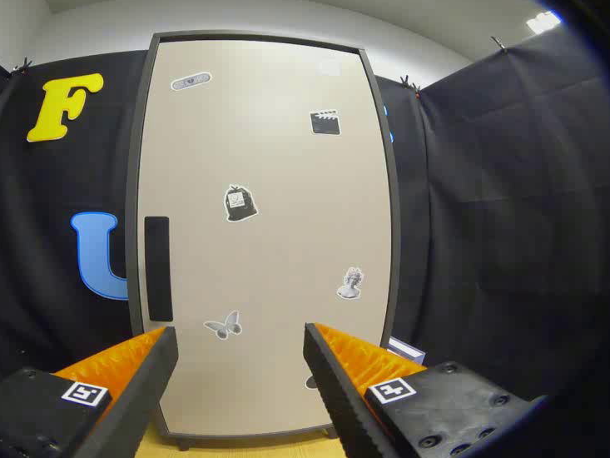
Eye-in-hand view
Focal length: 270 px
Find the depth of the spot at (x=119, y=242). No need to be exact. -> About 654 mm.
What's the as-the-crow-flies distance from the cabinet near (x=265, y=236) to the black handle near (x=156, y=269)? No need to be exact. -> About 142 mm.
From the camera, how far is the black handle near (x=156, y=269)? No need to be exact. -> About 290 mm.
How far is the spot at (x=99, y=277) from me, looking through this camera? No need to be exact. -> About 624 mm.
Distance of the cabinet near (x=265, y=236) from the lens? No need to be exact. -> About 331 mm.
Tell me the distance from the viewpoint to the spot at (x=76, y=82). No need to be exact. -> About 573 mm.
